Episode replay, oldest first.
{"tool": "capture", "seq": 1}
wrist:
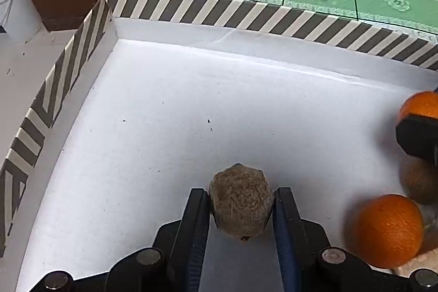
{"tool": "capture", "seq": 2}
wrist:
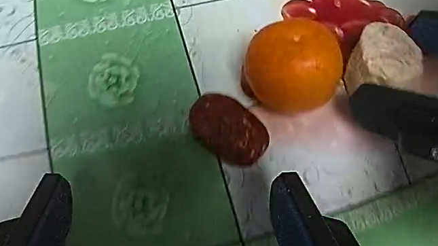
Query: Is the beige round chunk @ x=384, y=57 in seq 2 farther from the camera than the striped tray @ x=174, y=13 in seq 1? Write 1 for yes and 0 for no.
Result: 0
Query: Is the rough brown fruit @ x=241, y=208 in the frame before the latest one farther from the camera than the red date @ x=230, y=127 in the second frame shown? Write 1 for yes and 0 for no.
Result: 0
